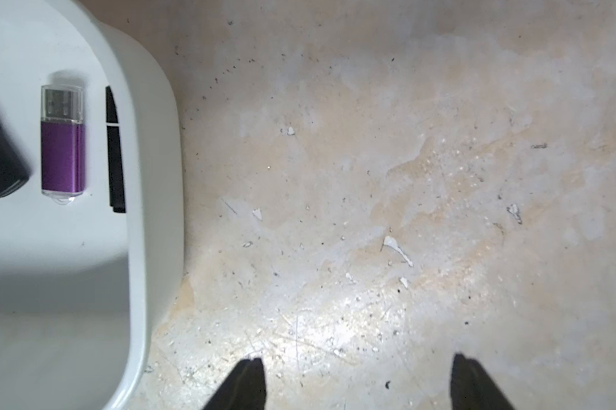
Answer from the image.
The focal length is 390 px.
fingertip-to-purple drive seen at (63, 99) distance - 177 mm
